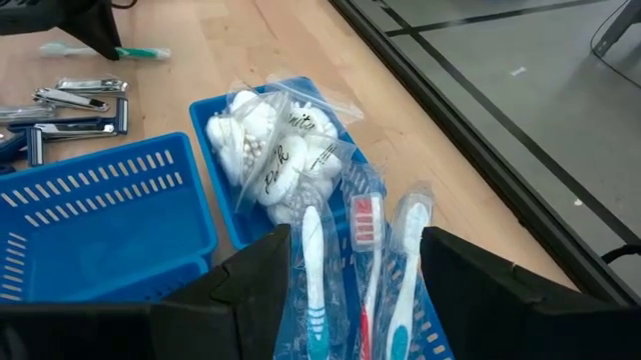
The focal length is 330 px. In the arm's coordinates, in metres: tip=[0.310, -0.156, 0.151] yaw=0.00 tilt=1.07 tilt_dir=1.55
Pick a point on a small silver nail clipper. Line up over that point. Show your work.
Small silver nail clipper: pixel (54, 96)
Going straight down, the gripper lands at: (333, 333)
Offset right in the picture: about -0.293 m
Offset up in the picture: about 0.235 m
Picture right, in the arm's axes = (cos(yaw), sin(yaw)) = (cos(0.00), sin(0.00)) = (1.000, 0.000)
Picture up, in the arm's axes = (-sin(yaw), cos(yaw)) = (0.000, 1.000)
Move = offset right * picture right + offset up * picture up = -0.293 * (1.000, 0.000) + 0.235 * (0.000, 1.000) = (-0.293, 0.235) m
Goal = tip + move = (0.310, -0.156) + (-0.293, 0.235) = (0.017, 0.079) m
Distance to move = sqrt((-0.293)^2 + 0.235^2) = 0.376 m
Lined up already (within 0.02 m)? 0.376 >= 0.02, so no
